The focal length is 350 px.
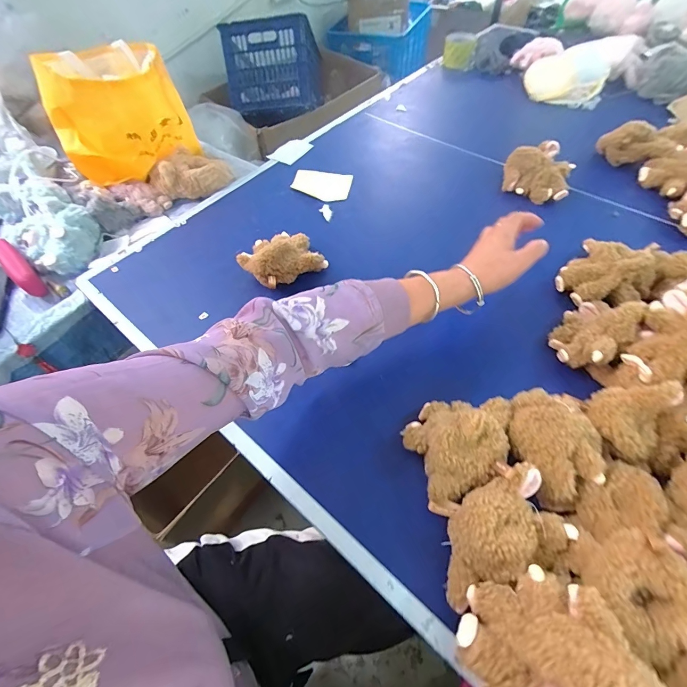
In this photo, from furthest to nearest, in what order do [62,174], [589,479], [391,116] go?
[391,116], [62,174], [589,479]

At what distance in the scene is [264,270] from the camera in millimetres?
510

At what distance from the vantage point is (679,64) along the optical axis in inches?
30.32

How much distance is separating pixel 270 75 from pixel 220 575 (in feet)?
5.24

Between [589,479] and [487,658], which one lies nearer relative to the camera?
[487,658]

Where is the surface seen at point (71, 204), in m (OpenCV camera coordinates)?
(-0.480, -0.246, 0.611)

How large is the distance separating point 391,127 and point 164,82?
47.4cm

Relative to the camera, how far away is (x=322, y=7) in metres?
1.74

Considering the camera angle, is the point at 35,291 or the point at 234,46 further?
the point at 234,46

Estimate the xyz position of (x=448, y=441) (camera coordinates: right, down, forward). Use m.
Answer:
(0.109, 0.101, 0.358)

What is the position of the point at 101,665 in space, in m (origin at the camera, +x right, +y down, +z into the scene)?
(-0.123, 0.164, 0.176)

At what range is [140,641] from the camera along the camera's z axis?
0.20m

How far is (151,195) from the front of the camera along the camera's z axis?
694mm

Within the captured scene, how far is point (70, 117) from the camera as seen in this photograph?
0.61 metres

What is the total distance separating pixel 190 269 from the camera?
2.083ft

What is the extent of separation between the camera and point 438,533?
368 mm

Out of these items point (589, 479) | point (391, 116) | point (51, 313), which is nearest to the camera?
point (589, 479)

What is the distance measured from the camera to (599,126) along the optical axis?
829mm

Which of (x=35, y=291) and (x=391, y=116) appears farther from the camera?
(x=391, y=116)

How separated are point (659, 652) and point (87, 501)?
1.392 ft

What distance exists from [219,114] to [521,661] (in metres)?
1.58

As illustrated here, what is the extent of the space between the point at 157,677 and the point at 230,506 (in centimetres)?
55.7

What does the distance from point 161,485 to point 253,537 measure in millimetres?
239
